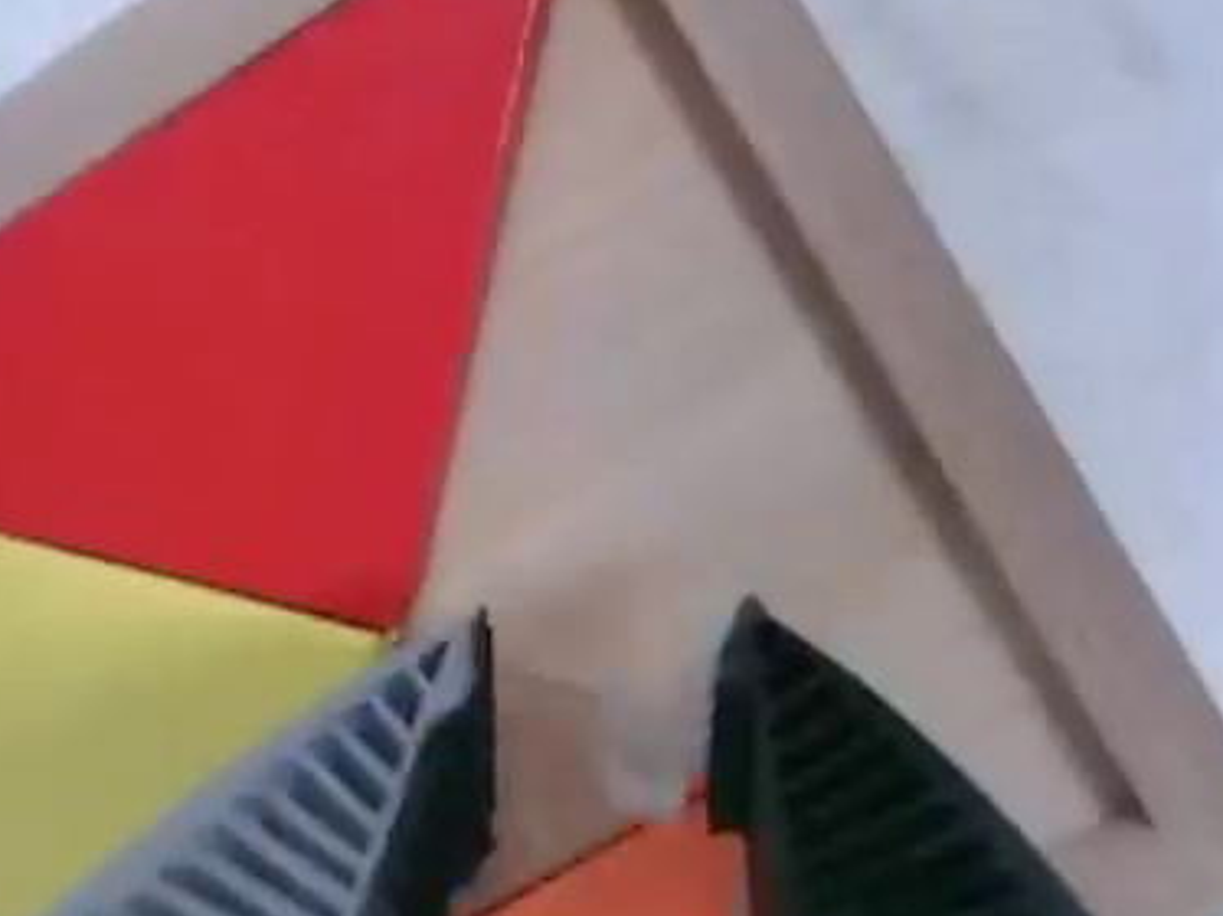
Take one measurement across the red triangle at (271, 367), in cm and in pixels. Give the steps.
Actual span ≈ 4.5 cm
Edge pixels: (124, 149), (416, 580)
Span in the image = √((416 − 124)² + (580 − 149)²) = 521 px
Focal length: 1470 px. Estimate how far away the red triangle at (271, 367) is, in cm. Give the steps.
Distance = focal length × actual span / span in the image = 1470 × 4.5 / 521 = 12.7 cm
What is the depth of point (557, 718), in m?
0.137
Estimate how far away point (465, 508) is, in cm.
13.8
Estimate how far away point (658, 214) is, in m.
0.133
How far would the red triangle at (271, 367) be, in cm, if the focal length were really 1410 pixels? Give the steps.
Distance = focal length × actual span / span in the image = 1410 × 4.5 / 521 = 12.2 cm
